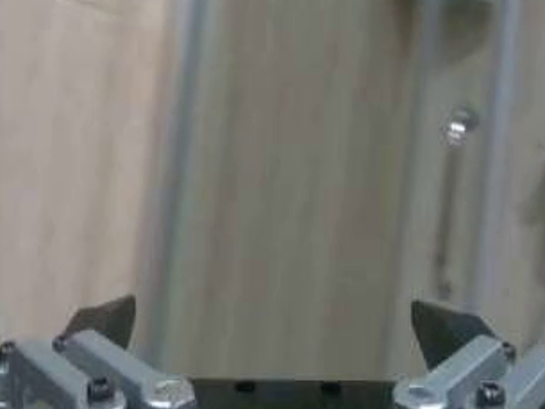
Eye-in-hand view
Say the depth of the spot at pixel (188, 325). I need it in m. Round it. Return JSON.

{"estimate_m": 0.90}

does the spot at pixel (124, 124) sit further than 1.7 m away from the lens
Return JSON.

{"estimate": false}

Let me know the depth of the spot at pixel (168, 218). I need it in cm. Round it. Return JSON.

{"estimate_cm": 86}

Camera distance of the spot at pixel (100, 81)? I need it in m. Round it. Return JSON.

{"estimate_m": 0.76}

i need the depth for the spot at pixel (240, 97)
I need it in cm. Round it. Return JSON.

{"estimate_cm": 83}

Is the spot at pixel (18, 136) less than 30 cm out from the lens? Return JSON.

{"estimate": false}

